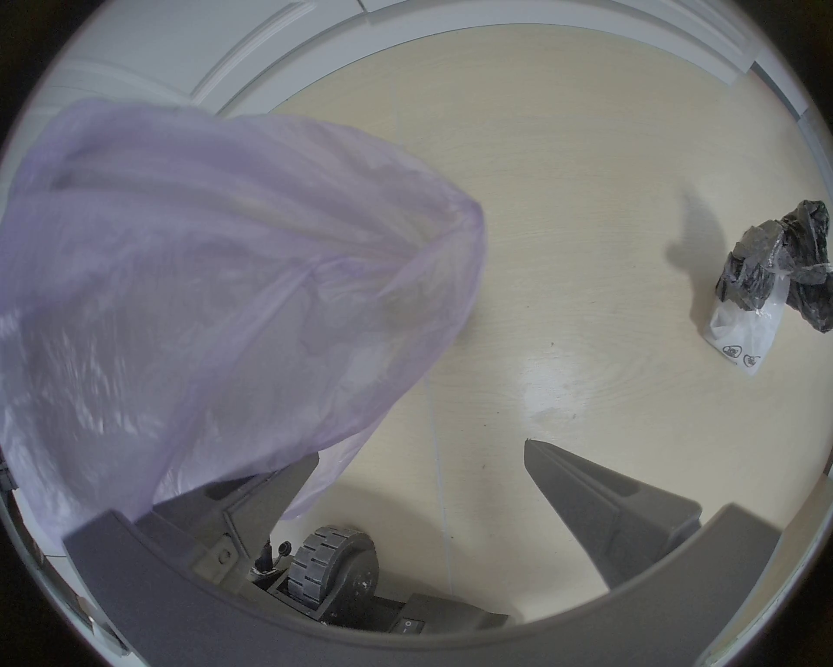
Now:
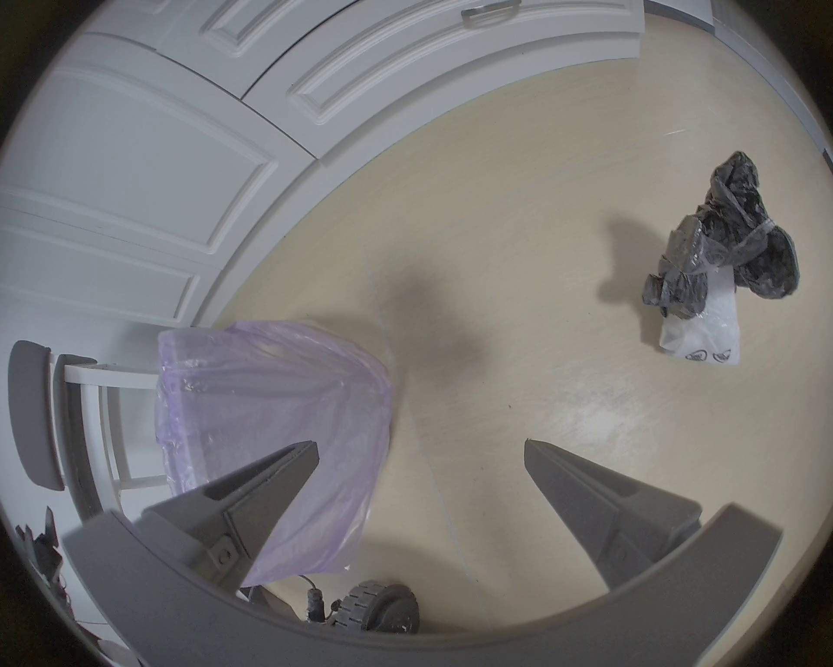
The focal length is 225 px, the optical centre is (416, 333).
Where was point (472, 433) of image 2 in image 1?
[498, 367]
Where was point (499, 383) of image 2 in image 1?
[547, 312]
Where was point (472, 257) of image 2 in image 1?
[544, 159]
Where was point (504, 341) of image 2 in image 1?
[564, 264]
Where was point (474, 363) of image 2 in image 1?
[521, 280]
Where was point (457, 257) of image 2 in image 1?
[526, 152]
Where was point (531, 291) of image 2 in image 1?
[604, 220]
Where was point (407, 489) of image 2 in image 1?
[393, 424]
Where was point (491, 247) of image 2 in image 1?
[568, 157]
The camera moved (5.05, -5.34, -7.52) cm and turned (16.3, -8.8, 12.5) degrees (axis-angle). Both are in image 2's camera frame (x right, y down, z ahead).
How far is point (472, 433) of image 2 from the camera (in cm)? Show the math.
Match in image 1: (498, 367)
Lens distortion: small
Corrected for the turn = (498, 367) rotated by (-16.3, 8.8, -12.5) degrees = (563, 416)
Parallax in x = 563 - 472 = 91 px
Pixels from centre = 563 - 416 = 147 px
Depth = (focal length * move right - pixels from centre * move ahead) / parallax = (225 * 5.05 - 147 * (-7.52)) / 91 = (1136.25 - (-1105.44)) / 91 = 2241.69 / 91 = 24.6 cm
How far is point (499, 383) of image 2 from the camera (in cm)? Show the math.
Match in image 1: (547, 312)
Lens distortion: too large to triangulate
Depth by eye ~ 24.5 cm
